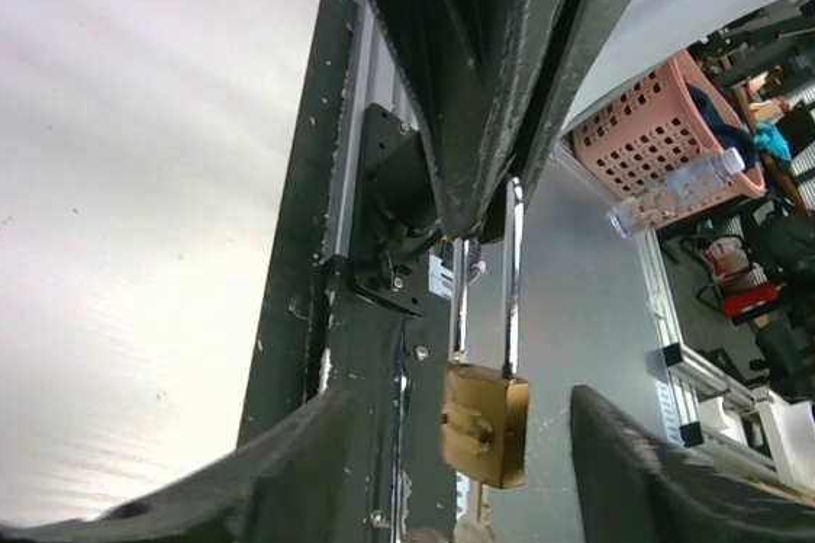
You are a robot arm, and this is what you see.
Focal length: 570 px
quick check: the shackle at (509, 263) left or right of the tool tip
right
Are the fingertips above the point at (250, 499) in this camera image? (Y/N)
Y
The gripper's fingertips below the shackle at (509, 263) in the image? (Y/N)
Y
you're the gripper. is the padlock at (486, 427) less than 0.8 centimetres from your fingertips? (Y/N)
N
